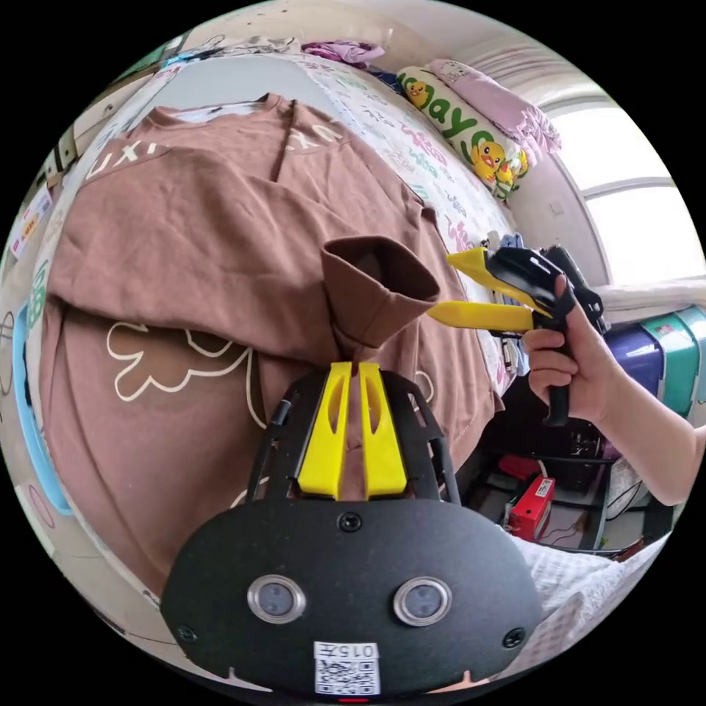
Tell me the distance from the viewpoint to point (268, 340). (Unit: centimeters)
17.0 cm
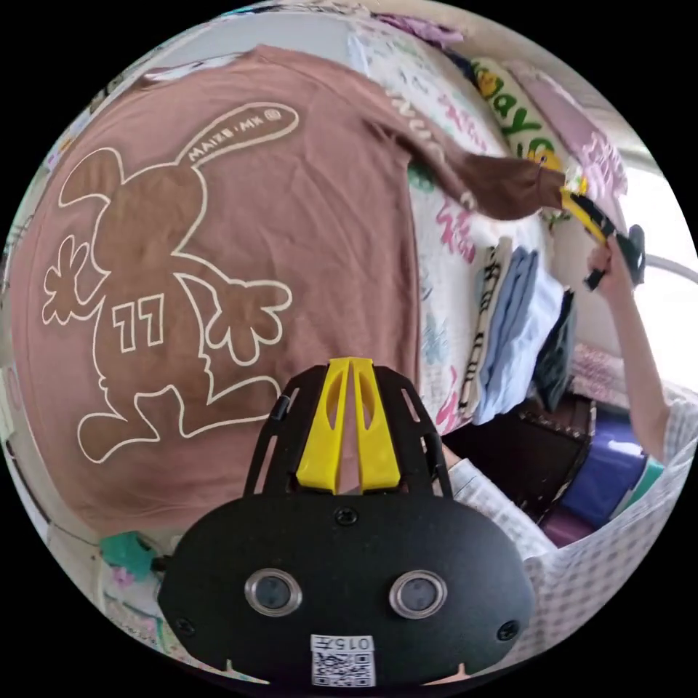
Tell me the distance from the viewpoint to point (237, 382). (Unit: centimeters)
18.7 cm
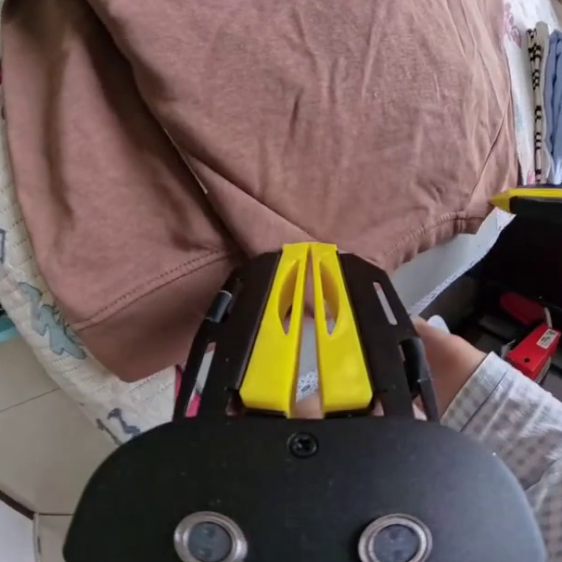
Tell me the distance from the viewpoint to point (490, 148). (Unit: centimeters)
24.1 cm
